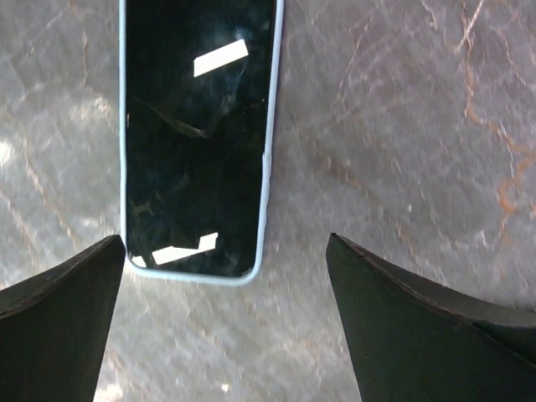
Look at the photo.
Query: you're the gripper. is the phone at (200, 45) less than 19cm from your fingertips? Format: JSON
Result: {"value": true}
